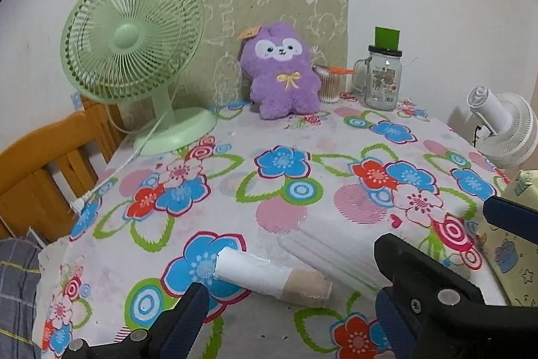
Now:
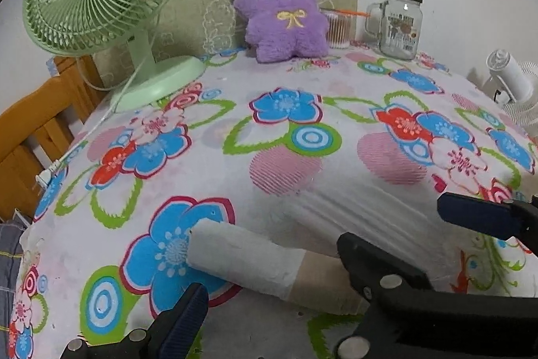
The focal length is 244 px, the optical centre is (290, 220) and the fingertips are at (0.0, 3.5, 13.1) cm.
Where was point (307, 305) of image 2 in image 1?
[294, 302]
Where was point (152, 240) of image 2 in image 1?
[186, 261]
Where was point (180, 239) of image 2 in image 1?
[208, 260]
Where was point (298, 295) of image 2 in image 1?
[288, 296]
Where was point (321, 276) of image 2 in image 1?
[304, 283]
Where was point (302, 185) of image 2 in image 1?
[293, 226]
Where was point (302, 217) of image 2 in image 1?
[292, 248]
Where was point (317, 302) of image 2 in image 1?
[301, 300]
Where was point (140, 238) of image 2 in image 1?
[176, 259]
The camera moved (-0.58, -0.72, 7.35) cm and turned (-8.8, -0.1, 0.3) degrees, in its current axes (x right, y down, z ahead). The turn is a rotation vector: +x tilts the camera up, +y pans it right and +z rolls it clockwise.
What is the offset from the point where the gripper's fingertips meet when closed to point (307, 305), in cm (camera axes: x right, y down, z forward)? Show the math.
In image 1: (294, 302)
Lens distortion: small
With the camera's turn undone = (294, 302) rotated by (8.8, 0.1, -0.3) degrees = (295, 262)
Parallax in y = 262 - 305 = -43 px
Pixels from centre = 262 - 220 = 42 px
Depth = (focal length · move down - pixels from centre · move ahead) / parallax = (244 · (-0.72) - 42 · 7.35) / (-43) = (-175.68 - 308.7) / (-43) = -484.38 / (-43) = 11.3 cm
Right of the camera ≈ 0.8 cm
Down from the camera ≈ 4.1 cm
Offset = (right, down, depth) - fingertips = (0.8, 4.1, 11.3) - (0.0, 3.5, 13.1) = (0.8, 0.6, -1.8) cm
Would the fingertips close on that exact spot? yes
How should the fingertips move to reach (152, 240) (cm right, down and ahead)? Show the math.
In image 1: (186, 261)
Lens distortion: too large to triangulate
Depth ≈ 14.5 cm
Right of the camera ≈ -9.3 cm
Down from the camera ≈ 1.4 cm
Offset = (right, down, depth) - fingertips = (-9.3, 1.4, 14.5) - (0.0, 3.5, 13.1) = (-9.3, -2.1, 1.4) cm
Would the fingertips close on that exact spot? no
